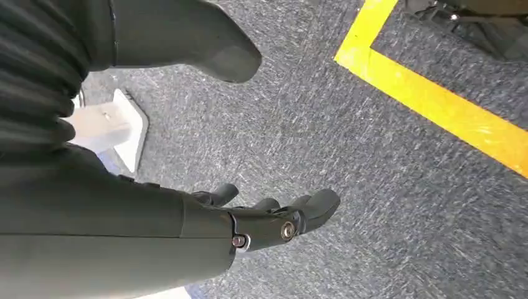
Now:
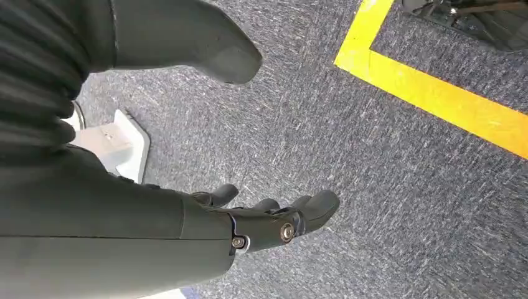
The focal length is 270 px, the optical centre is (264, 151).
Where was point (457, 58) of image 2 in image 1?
[454, 64]
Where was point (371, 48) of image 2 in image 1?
[371, 47]
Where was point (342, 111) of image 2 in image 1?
[339, 107]
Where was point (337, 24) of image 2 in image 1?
[339, 20]
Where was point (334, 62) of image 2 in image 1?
[334, 58]
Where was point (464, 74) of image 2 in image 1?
[459, 80]
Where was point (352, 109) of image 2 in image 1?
[348, 107]
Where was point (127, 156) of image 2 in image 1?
[126, 136]
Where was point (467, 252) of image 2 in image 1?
[446, 252]
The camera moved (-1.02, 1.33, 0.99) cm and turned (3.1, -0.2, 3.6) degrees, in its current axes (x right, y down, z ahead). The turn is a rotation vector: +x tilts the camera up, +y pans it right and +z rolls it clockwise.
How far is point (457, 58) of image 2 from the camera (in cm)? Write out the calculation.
Same point in image 1: (454, 64)
Lens distortion: small
Corrected for the turn = (454, 64) rotated by (-3.1, 0.2, -3.6) degrees = (447, 68)
Disparity in x = 447 - 457 = -10 px
Pixels from centre = 447 - 264 = 183 px
Depth = (focal length * move right - pixels from centre * move ahead) / disparity = (270 * (-1.02) - 183 * 0.99) / (-10) = (-275.4 - 181.17) / (-10) = -456.57 / (-10) = 45.7 cm
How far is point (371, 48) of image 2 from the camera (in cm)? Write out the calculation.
Same point in image 1: (371, 47)
Lens distortion: small
Corrected for the turn = (371, 47) rotated by (-3.1, 0.2, -3.6) degrees = (364, 57)
Disparity in y = 57 - 48 = 9 px, too small to triangulate
Depth ≈ 52.9 cm
